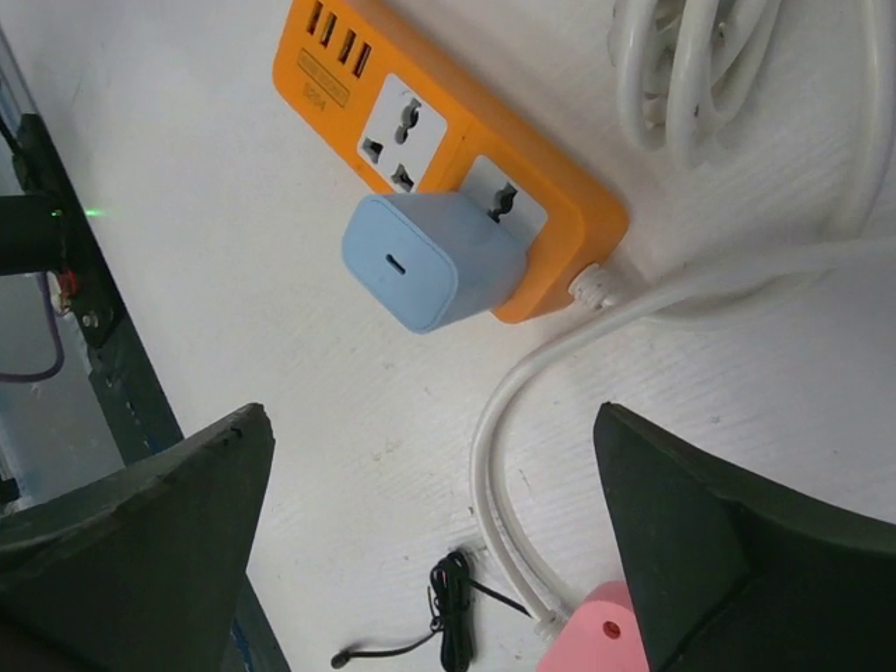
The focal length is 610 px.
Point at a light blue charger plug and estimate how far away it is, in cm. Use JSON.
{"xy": [433, 258], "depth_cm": 16.8}
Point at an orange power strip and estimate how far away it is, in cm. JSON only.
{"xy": [420, 129], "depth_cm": 21.2}
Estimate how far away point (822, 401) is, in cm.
17.8
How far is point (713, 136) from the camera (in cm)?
18.1
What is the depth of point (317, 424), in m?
0.338
